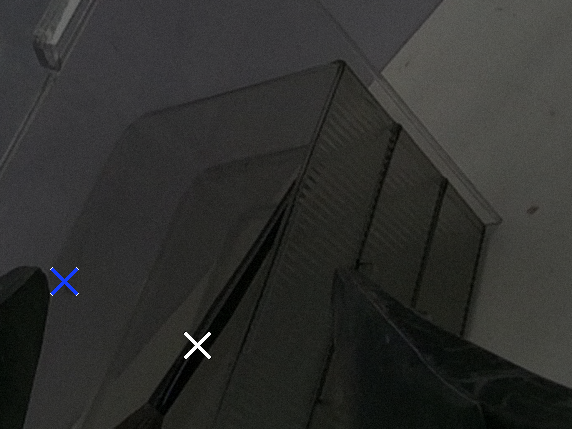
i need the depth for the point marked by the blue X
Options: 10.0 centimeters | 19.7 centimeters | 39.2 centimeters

39.2 centimeters

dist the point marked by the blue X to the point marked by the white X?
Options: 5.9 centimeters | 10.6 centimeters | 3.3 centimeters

10.6 centimeters

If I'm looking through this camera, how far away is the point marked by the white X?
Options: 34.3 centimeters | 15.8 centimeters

34.3 centimeters

